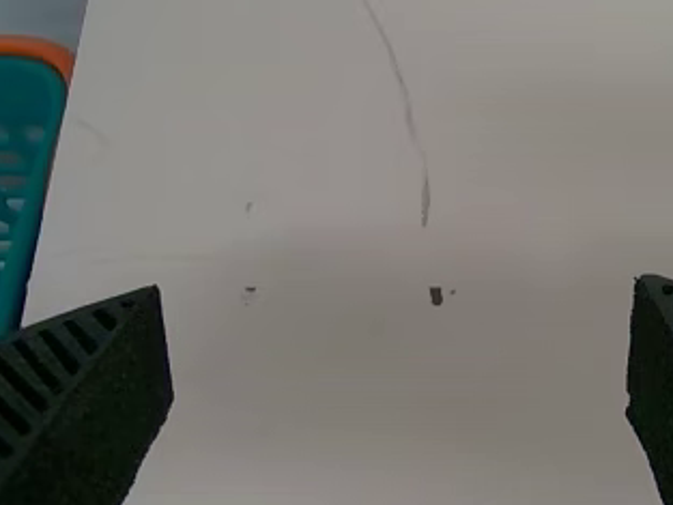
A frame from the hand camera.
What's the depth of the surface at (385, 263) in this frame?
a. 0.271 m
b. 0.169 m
a
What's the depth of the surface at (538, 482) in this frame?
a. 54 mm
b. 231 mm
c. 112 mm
b
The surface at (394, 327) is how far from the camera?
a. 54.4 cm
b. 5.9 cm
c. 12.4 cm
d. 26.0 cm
d
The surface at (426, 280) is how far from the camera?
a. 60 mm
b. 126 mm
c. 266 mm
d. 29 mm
c
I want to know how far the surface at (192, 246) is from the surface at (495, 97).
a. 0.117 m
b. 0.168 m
a
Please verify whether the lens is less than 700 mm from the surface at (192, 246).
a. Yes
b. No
a
